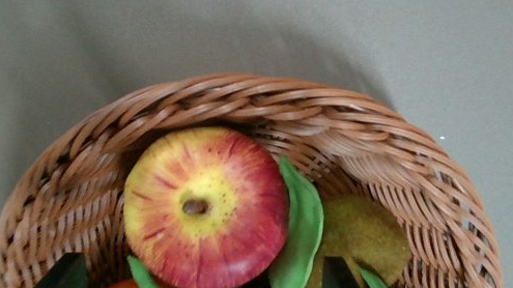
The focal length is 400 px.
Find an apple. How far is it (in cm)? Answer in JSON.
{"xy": [207, 196], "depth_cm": 15.8}
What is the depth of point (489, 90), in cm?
21.9
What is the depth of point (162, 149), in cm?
16.1
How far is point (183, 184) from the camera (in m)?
0.158
